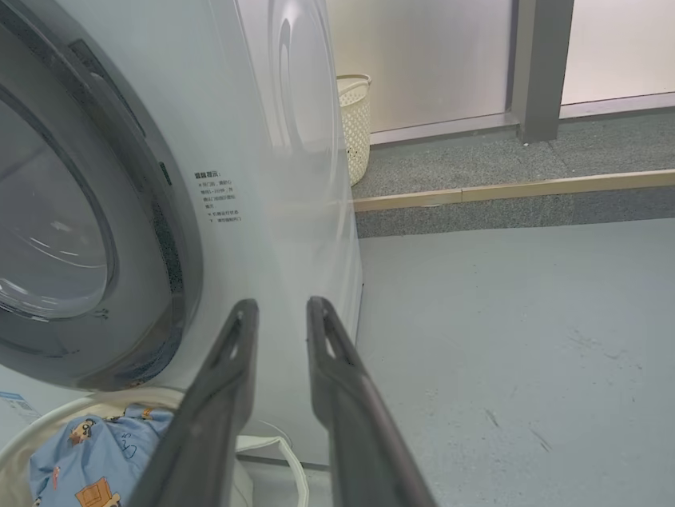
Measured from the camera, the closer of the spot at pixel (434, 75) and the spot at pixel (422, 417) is the spot at pixel (422, 417).
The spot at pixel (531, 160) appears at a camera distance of 108.5 centimetres.
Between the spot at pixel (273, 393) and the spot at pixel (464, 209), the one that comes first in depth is the spot at pixel (273, 393).
